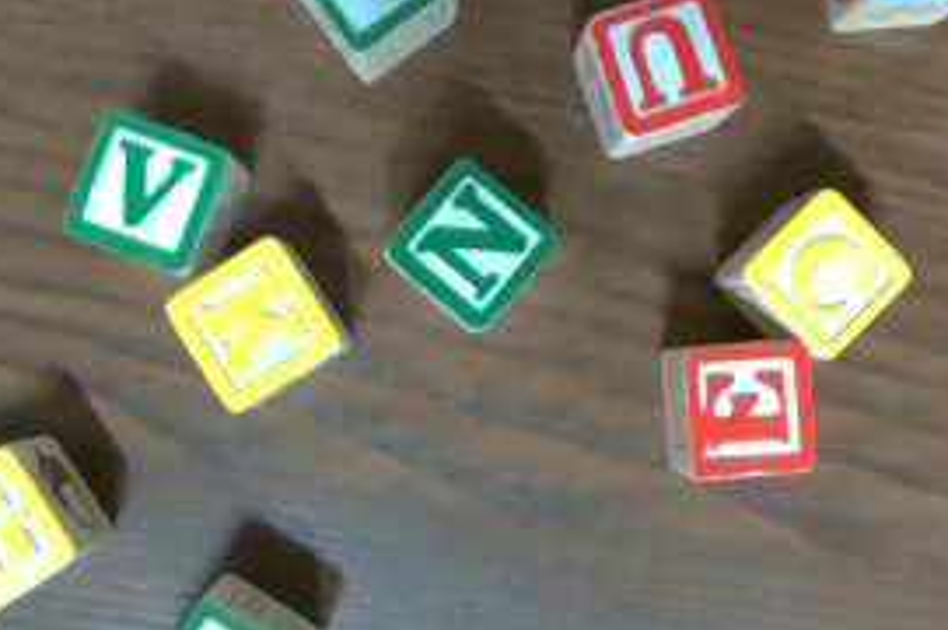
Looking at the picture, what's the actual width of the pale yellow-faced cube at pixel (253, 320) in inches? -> 1.3 inches.
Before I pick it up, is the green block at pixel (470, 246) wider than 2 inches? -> No.
